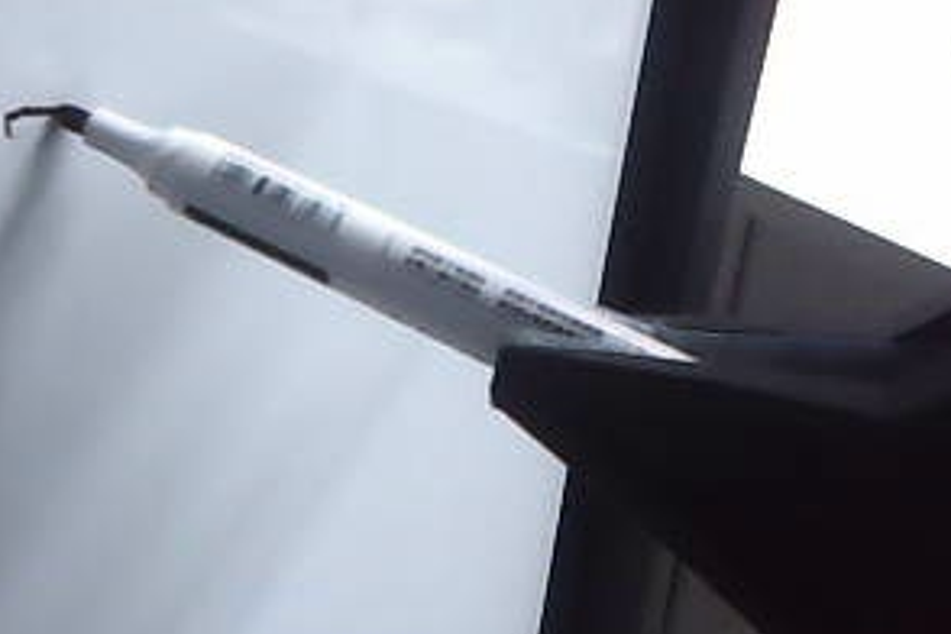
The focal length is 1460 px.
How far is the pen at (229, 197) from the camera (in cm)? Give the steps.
True span ~ 10.3 cm
Edges: (25, 107), (564, 345)
Span in the image = sqrt((564 - 25)**2 + (345 - 107)**2) = 589 px
Distance = focal length * true span / span in the image = 1460 * 10.3 / 589 = 25.5 cm
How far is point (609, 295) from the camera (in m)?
0.424
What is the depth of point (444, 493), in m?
0.408
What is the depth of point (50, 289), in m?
0.277
